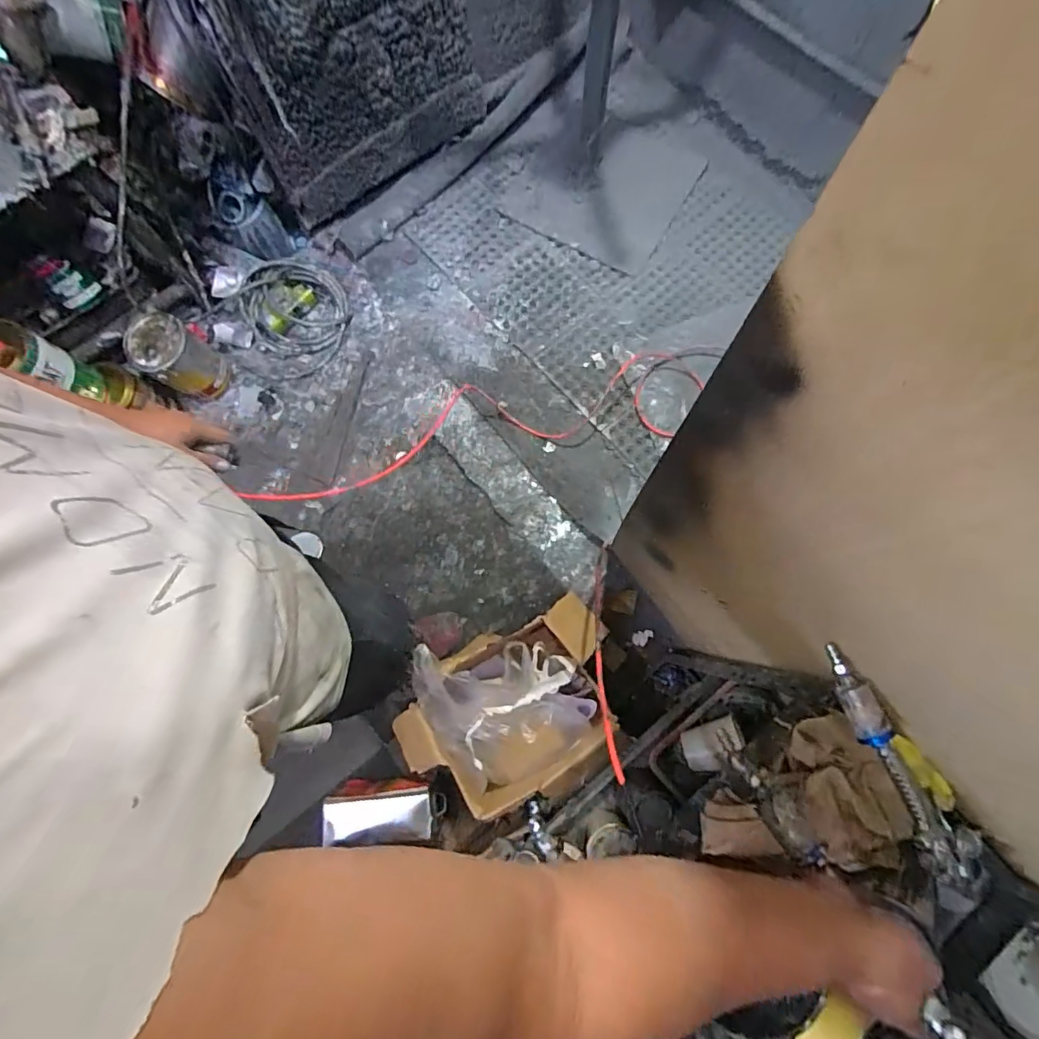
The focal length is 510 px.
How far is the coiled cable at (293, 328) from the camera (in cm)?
154.6
